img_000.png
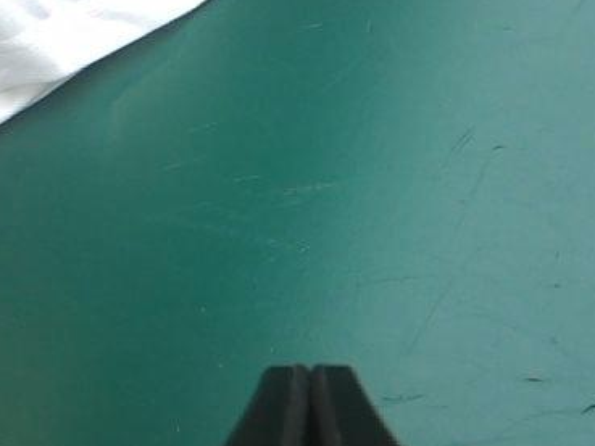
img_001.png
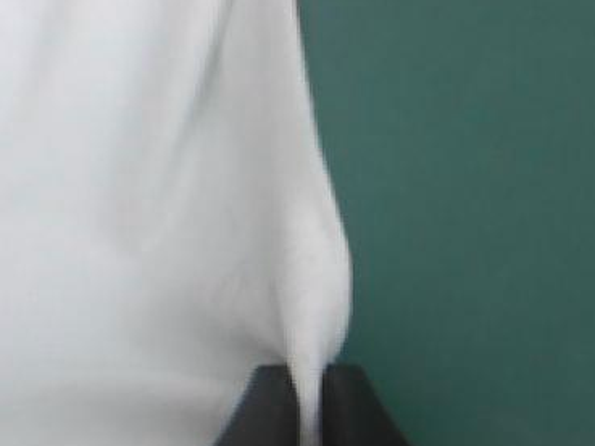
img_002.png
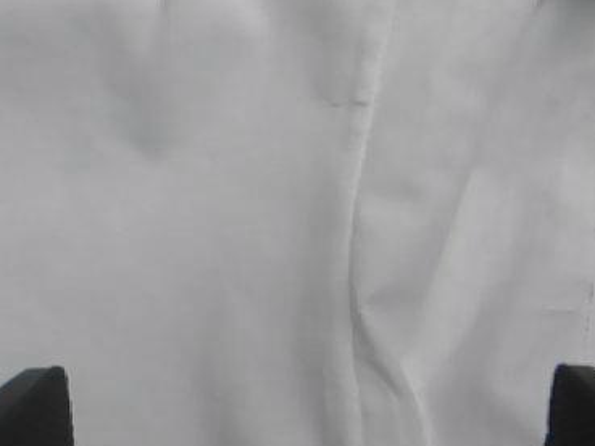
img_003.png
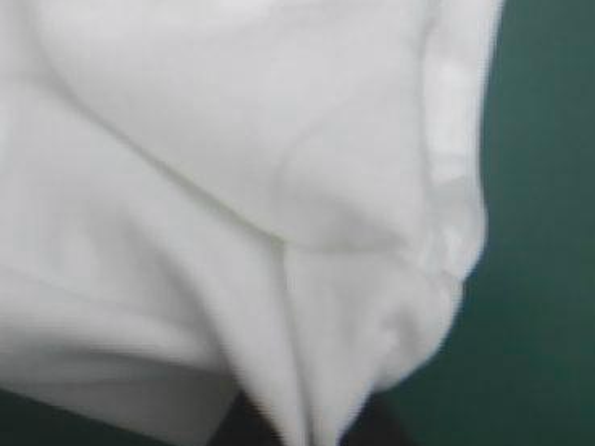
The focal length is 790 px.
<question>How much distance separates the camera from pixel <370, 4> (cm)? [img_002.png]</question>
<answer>About 22.7 cm from the camera.</answer>
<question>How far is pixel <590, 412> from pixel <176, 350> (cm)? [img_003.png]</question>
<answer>Looks like 9.2 cm.</answer>
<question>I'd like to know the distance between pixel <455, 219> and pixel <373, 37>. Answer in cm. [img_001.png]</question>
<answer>I'd say 5.9 cm.</answer>
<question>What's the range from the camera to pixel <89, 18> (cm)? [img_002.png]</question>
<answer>Pixel <89, 18> sits about 23.9 cm away.</answer>
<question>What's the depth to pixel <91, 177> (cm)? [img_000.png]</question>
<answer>It's roughly 32.4 cm from the lens.</answer>
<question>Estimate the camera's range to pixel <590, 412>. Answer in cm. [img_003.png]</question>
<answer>17.2 cm from the camera.</answer>
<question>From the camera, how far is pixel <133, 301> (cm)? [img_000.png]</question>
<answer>I'd say 29.9 cm.</answer>
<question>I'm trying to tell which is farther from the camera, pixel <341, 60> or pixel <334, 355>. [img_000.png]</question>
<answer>That would be pixel <341, 60>.</answer>
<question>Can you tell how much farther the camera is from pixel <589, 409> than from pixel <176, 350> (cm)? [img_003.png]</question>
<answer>It's 3.5 cm farther away.</answer>
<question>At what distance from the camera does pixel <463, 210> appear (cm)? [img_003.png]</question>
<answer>The camera is 15.1 cm from pixel <463, 210>.</answer>
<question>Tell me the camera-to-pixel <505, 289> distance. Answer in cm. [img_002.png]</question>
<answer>I'd say 22.1 cm.</answer>
